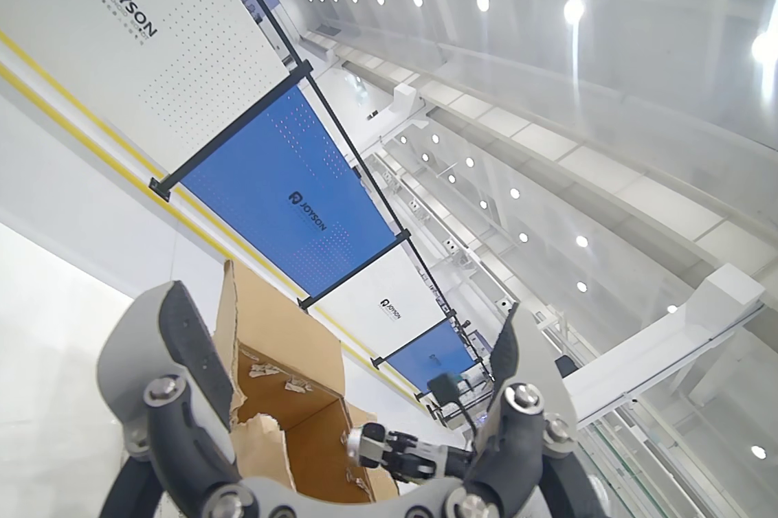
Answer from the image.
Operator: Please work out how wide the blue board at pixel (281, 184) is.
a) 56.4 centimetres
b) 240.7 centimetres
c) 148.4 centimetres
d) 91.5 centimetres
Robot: d)
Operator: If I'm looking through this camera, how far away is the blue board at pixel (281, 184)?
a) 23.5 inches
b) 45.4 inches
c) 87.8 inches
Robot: c)
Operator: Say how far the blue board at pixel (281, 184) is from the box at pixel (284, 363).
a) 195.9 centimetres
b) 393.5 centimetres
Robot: a)
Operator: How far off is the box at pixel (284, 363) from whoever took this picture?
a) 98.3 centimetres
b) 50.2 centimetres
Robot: b)
